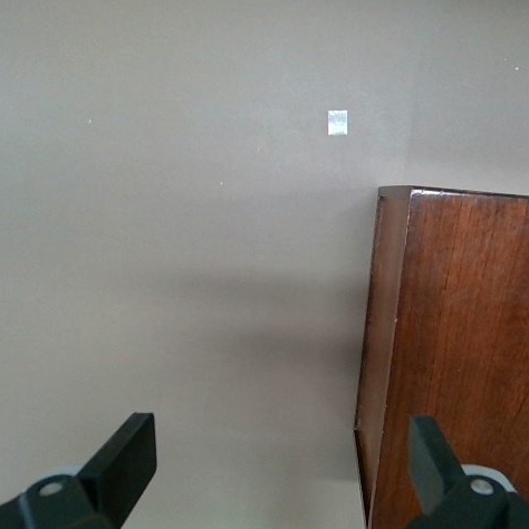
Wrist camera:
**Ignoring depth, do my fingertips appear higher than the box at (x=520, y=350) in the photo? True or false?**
False.

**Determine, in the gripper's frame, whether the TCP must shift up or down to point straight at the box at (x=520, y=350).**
Down.

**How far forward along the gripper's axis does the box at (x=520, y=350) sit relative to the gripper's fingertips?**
20.4 cm forward.

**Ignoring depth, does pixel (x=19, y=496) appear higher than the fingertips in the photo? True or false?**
False.

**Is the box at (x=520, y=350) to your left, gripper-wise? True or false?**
false

